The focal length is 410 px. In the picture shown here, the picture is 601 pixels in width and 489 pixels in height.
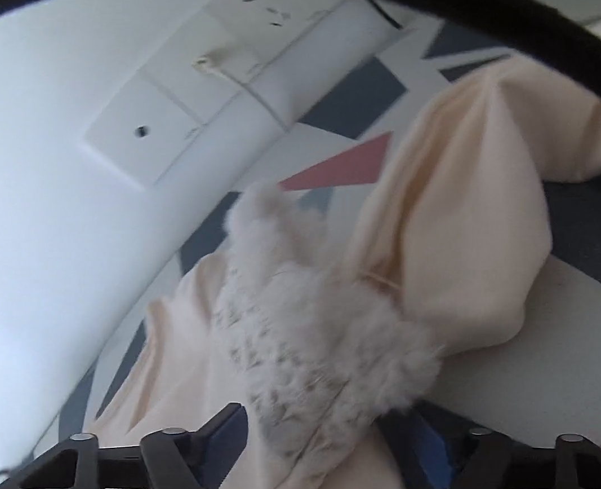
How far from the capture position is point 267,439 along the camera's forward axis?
0.504 feet

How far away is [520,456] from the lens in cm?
7.2

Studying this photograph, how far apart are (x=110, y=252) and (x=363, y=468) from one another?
0.357 meters

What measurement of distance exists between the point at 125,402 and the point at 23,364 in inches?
8.30

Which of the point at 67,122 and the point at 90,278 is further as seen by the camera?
the point at 90,278

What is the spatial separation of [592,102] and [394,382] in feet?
0.459

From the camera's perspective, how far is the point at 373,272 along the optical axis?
0.174m

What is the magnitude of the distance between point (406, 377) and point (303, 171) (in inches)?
9.73

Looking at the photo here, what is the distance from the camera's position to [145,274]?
1.429 ft

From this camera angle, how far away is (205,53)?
0.370 metres

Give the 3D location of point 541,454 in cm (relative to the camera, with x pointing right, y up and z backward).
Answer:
(5.1, -4.3, -7.0)

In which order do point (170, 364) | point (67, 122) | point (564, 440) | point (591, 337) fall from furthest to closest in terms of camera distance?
point (67, 122) > point (170, 364) > point (591, 337) > point (564, 440)

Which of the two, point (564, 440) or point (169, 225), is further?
point (169, 225)

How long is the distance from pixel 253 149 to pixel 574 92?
32.6 centimetres

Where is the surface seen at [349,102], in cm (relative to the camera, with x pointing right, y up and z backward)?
(4.3, 13.0, -36.9)

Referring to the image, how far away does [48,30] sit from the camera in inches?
12.14

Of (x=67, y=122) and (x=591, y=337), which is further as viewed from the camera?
(x=67, y=122)

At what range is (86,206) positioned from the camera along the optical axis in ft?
1.274

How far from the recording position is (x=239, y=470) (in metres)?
0.173

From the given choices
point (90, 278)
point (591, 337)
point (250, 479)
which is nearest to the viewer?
point (591, 337)

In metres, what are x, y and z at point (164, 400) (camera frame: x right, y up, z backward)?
(-0.091, -0.099, -0.253)

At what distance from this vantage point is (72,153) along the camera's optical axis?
0.364m

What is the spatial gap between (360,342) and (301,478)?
0.217 feet
